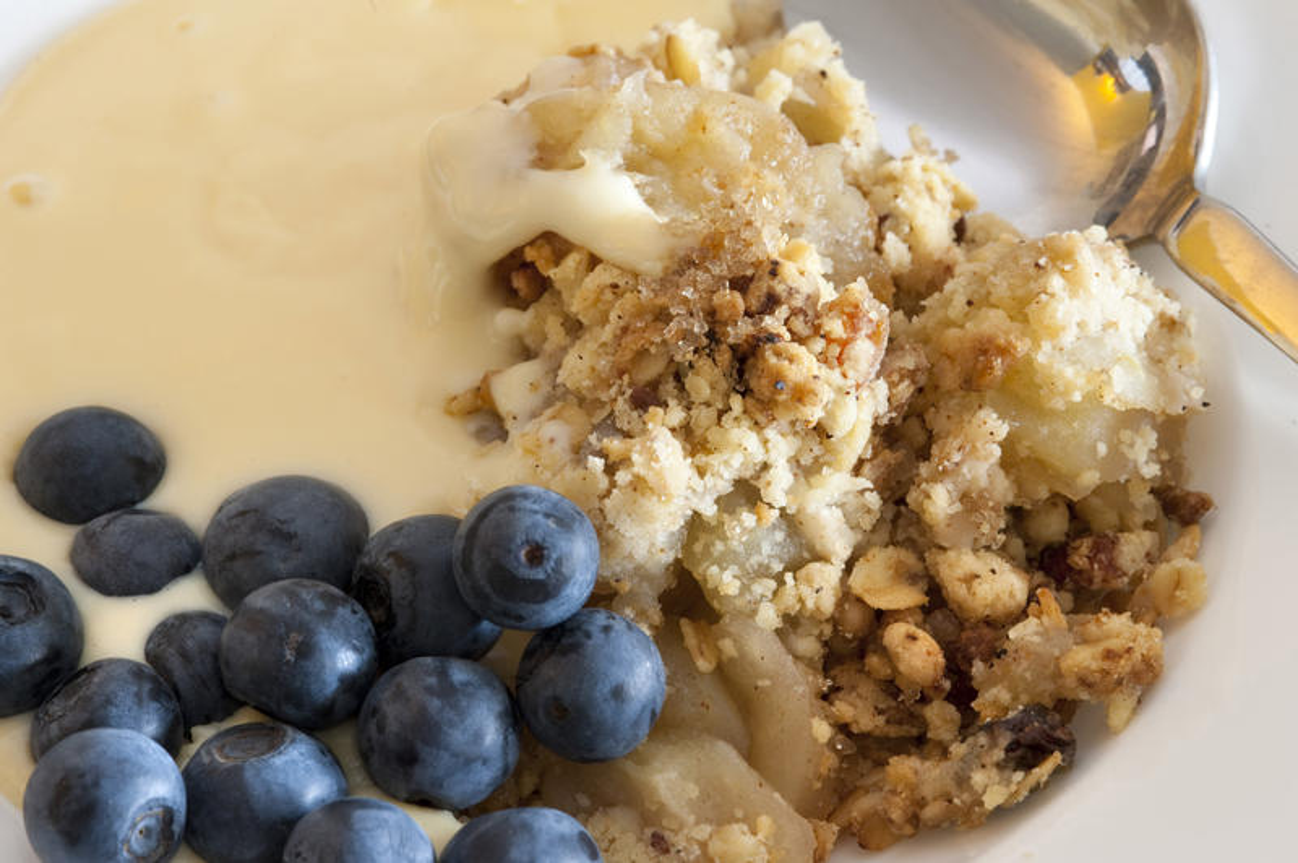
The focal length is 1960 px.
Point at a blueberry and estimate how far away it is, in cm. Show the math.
Position in the image: (283, 536)
Edges: (203, 555), (365, 518)
Span in pixels = sqrt((365 - 203)^2 + (555 - 518)^2) = 166 px
Actual span ≈ 1.6 cm
Distance from the camera = focal length * actual span / span in pixels = 1960 * 1.6 / 166 = 18.9 cm
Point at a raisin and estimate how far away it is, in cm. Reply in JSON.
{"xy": [1035, 737], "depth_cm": 18.2}
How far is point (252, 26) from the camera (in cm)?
24.1
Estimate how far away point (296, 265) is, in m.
0.217
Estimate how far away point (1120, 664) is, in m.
0.183
